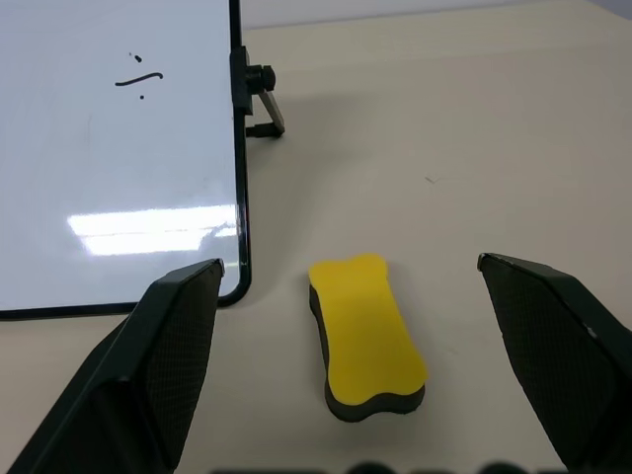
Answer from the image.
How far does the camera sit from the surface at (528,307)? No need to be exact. 8 cm
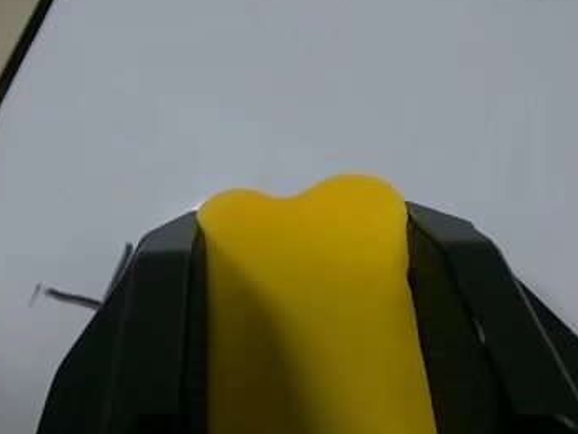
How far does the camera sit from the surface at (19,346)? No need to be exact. 13 cm
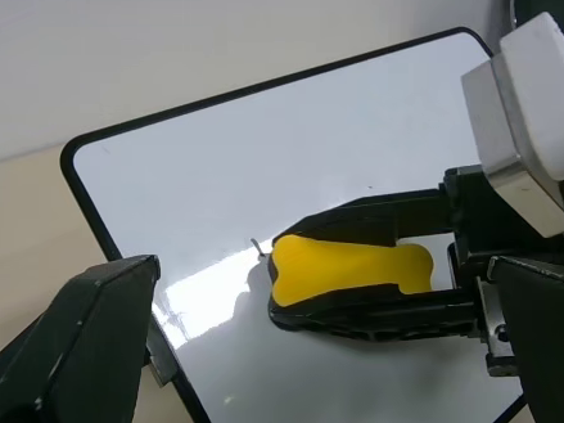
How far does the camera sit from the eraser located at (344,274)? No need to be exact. 20 cm
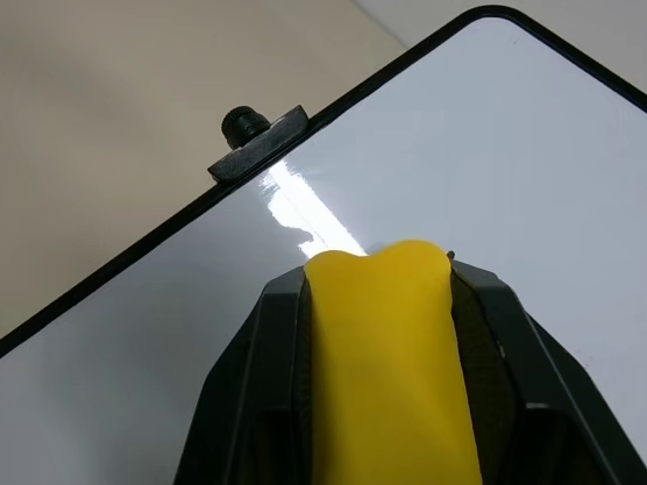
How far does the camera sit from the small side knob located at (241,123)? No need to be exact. 13 cm
